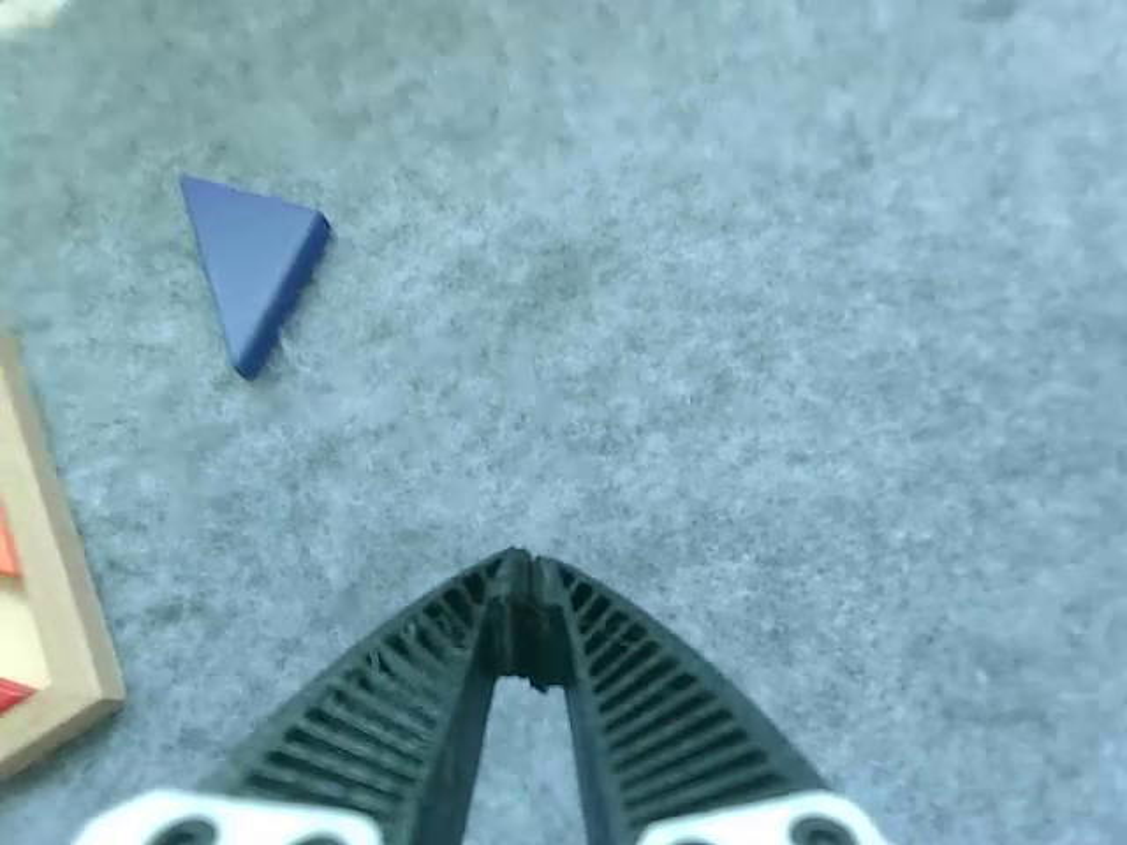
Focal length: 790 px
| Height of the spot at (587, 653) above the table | 6.3 cm |
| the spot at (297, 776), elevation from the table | 8.8 cm |
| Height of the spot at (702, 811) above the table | 8.2 cm |
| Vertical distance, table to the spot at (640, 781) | 7.9 cm |
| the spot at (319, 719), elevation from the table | 8.1 cm |
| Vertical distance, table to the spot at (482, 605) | 6.1 cm |
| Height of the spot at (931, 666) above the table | 0.0 cm |
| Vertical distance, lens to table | 17.0 cm |
